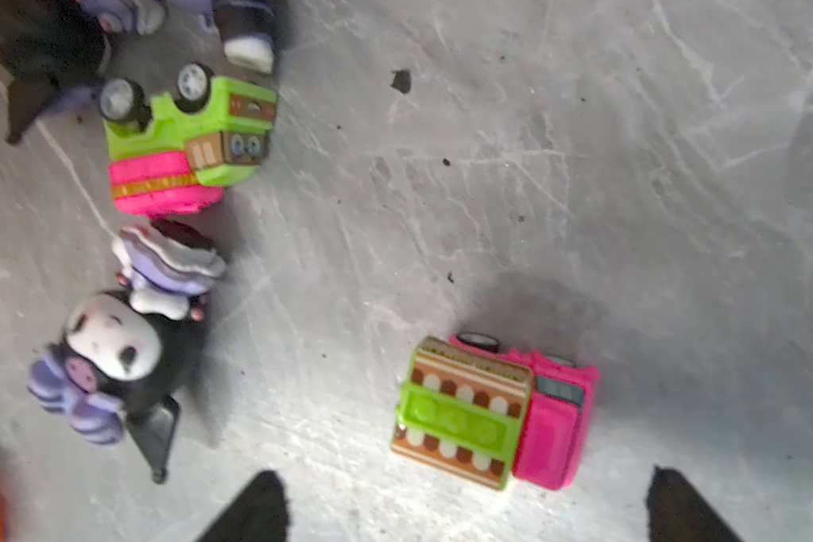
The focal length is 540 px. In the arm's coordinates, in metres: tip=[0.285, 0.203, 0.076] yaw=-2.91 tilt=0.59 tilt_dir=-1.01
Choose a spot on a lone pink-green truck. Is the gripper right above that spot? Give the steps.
Lone pink-green truck: at (496, 416)
Spot straight below the gripper: (487, 436)
Gap right in the picture ≈ 0.002 m
Gap up in the picture ≈ 0.005 m
Picture right, in the arm's axes = (cos(yaw), sin(yaw)) = (cos(-2.91), sin(-2.91)) = (-0.973, -0.230)
Picture up, in the arm's axes = (-sin(yaw), cos(yaw)) = (0.230, -0.973)
Move = gap right × picture right + gap up × picture up = 0.002 × (-0.973, -0.230) + 0.005 × (0.230, -0.973) = (-0.001, -0.005) m
Target = tip + move = (0.285, 0.203) + (-0.001, -0.005) = (0.284, 0.198) m
Distance to move = √((-0.001)² + (-0.005)²) = 0.005 m
Lined up (within 0.02 m)? 0.005 < 0.02, so yes
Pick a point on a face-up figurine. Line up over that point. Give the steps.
Face-up figurine: at (124, 348)
Spot straight below the gripper: (487, 436)
Gap right in the picture ≈ -0.102 m
Gap up in the picture ≈ 0.015 m
Picture right, in the arm's axes = (cos(yaw), sin(yaw)) = (cos(-2.91), sin(-2.91)) = (-0.973, -0.230)
Picture up, in the arm's axes = (-sin(yaw), cos(yaw)) = (0.230, -0.973)
Move = gap right × picture right + gap up × picture up = -0.102 × (-0.973, -0.230) + 0.015 × (0.230, -0.973) = (0.103, 0.009) m
Target = tip + move = (0.285, 0.203) + (0.103, 0.009) = (0.388, 0.212) m
Distance to move = √(0.103² + 0.009²) = 0.103 m
Lined up to begin with (within 0.02 m)? 0.103 ≥ 0.02, so no
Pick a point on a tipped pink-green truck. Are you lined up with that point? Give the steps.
Tipped pink-green truck: at (187, 144)
Spot straight below the gripper: (487, 436)
Gap right in the picture ≈ -0.088 m
Gap up in the picture ≈ 0.069 m
Picture right, in the arm's axes = (cos(yaw), sin(yaw)) = (cos(-2.91), sin(-2.91)) = (-0.973, -0.230)
Picture up, in the arm's axes = (-sin(yaw), cos(yaw)) = (0.230, -0.973)
Move = gap right × picture right + gap up × picture up = -0.088 × (-0.973, -0.230) + 0.069 × (0.230, -0.973) = (0.101, -0.047) m
Target = tip + move = (0.285, 0.203) + (0.101, -0.047) = (0.386, 0.156) m
Distance to move = √(0.101² + (-0.047)²) = 0.111 m
Lined up (within 0.02 m)? 0.111 ≥ 0.02, so no
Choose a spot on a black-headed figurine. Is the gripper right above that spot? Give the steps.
Black-headed figurine: at (43, 48)
Spot straight below the gripper: (487, 436)
Gap right in the picture ≈ -0.139 m
Gap up in the picture ≈ 0.099 m
Picture right, in the arm's axes = (cos(yaw), sin(yaw)) = (cos(-2.91), sin(-2.91)) = (-0.973, -0.230)
Picture up, in the arm's axes = (-sin(yaw), cos(yaw)) = (0.230, -0.973)
Move = gap right × picture right + gap up × picture up = -0.139 × (-0.973, -0.230) + 0.099 × (0.230, -0.973) = (0.158, -0.064) m
Target = tip + move = (0.285, 0.203) + (0.158, -0.064) = (0.443, 0.139) m
Distance to move = √(0.158² + (-0.064)²) = 0.170 m
Lined up (within 0.02 m)? 0.170 ≥ 0.02, so no
